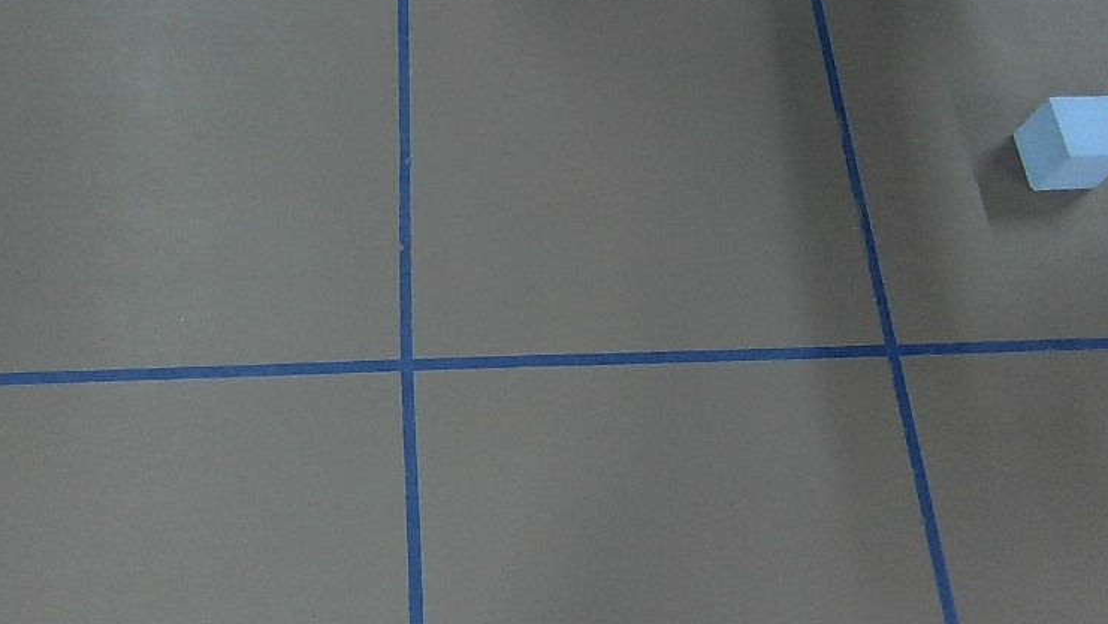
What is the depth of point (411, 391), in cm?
82.5
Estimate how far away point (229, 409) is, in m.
0.810
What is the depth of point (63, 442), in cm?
79.1
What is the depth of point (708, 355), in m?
0.850
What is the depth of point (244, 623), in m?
0.751
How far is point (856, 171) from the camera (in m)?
0.927
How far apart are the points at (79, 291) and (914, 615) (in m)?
0.699
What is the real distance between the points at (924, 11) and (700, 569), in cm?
59.1
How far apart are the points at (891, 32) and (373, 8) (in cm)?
50.0
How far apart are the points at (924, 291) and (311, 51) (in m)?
0.584
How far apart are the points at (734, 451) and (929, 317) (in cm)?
21.4
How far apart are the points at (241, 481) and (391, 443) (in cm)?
11.7
